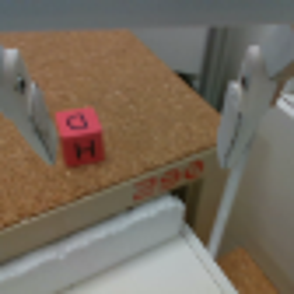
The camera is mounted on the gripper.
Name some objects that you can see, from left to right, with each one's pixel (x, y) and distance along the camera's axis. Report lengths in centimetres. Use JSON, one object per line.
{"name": "red letter cube", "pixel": [78, 131], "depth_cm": 31.4}
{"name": "white open drawer", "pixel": [180, 264], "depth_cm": 39.0}

